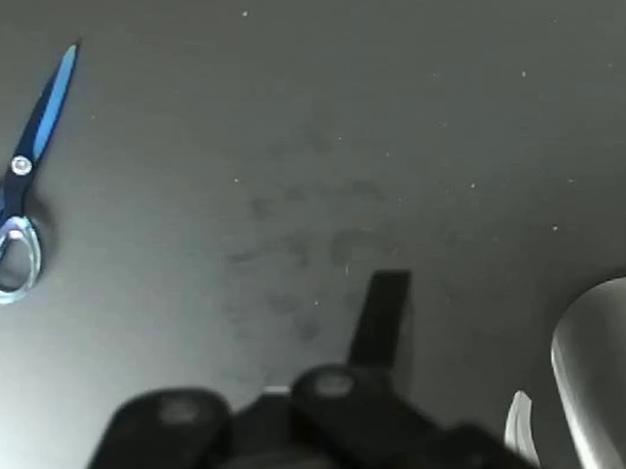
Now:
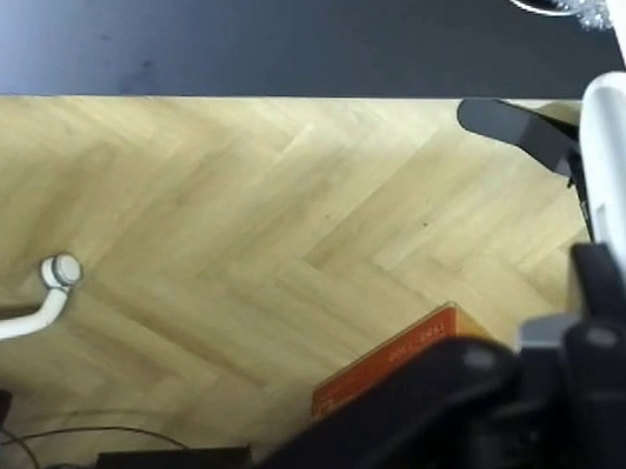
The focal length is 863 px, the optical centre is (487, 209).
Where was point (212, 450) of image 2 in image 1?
out of view
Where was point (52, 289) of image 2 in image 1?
out of view
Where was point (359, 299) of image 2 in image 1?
out of view
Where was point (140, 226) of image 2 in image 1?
out of view
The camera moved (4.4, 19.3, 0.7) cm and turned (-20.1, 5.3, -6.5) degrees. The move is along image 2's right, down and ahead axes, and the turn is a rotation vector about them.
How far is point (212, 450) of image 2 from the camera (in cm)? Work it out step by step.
Match in image 1: out of view, so can't triangulate
Estimated depth ≈ 207.7 cm
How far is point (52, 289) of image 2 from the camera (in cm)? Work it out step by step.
Match in image 1: out of view, so can't triangulate
Estimated depth ≈ 167.6 cm
